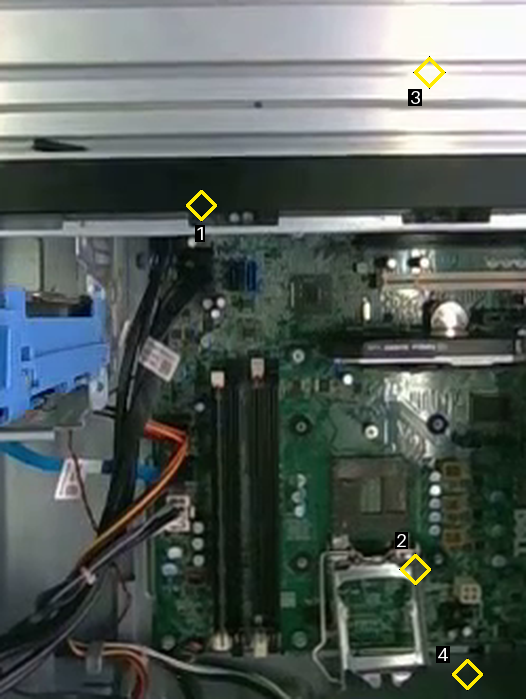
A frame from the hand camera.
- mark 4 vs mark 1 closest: mark 1
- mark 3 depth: 46.5cm
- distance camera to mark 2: 46.4cm
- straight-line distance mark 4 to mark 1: 31.0cm
